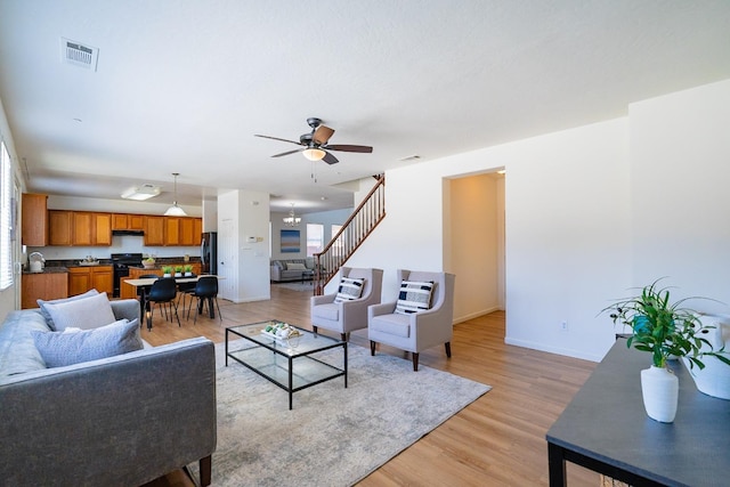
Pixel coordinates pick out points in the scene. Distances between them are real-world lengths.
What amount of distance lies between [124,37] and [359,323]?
363cm

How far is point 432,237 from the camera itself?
17.4 feet

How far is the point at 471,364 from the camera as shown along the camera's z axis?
3.73m

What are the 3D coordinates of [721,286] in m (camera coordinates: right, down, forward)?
(2.98, 0.36, 2.84)

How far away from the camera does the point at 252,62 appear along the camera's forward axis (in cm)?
249

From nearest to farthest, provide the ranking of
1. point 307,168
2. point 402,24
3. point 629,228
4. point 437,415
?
point 402,24, point 437,415, point 629,228, point 307,168

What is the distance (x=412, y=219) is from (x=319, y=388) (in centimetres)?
328

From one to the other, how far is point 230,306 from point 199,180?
271 cm

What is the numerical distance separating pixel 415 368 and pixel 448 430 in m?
1.09

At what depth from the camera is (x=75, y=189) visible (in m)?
7.78

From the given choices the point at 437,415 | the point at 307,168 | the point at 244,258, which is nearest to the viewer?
the point at 437,415

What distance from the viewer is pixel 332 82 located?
2818 millimetres

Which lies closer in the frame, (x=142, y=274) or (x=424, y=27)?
(x=424, y=27)

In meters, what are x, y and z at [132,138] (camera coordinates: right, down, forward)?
(-2.84, -1.28, 4.15)

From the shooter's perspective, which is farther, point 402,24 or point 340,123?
point 340,123

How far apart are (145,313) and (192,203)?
5357mm

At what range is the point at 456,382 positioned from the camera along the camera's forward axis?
322 centimetres

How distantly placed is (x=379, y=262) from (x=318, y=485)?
4342 mm

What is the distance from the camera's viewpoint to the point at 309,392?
2.99 metres

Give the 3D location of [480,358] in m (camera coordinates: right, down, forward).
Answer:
(1.34, 1.33, 3.93)

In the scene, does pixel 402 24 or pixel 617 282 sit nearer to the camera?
pixel 402 24

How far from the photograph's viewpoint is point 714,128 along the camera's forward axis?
289 centimetres

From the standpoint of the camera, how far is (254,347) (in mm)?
3980
